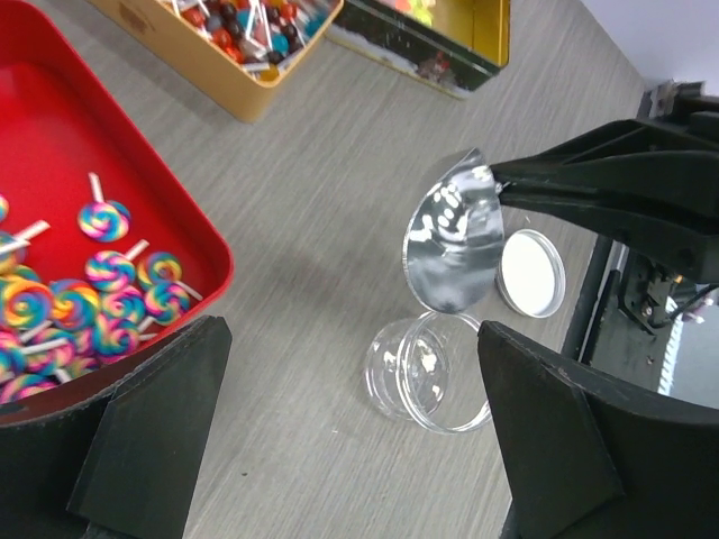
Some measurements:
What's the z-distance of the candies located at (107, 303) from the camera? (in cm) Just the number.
24.9
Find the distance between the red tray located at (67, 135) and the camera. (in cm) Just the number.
26.4
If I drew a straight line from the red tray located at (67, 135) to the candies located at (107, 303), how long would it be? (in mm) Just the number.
107
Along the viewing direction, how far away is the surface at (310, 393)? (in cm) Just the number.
30.7
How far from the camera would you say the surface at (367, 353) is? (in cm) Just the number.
33.3
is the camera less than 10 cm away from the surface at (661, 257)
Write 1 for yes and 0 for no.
0
